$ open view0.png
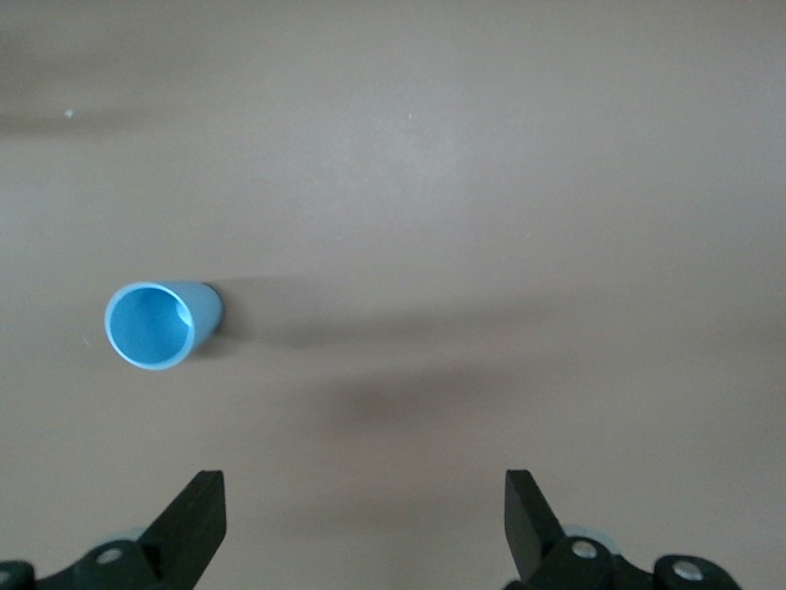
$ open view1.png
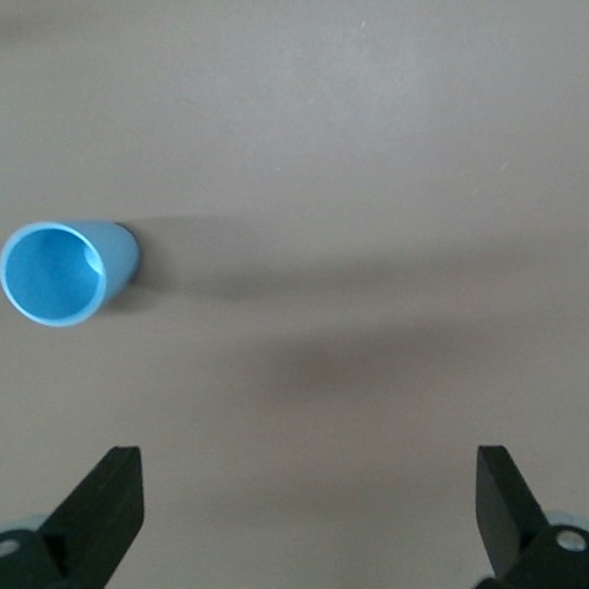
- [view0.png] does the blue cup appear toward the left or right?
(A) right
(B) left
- (B) left
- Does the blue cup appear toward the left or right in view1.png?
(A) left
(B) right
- (A) left
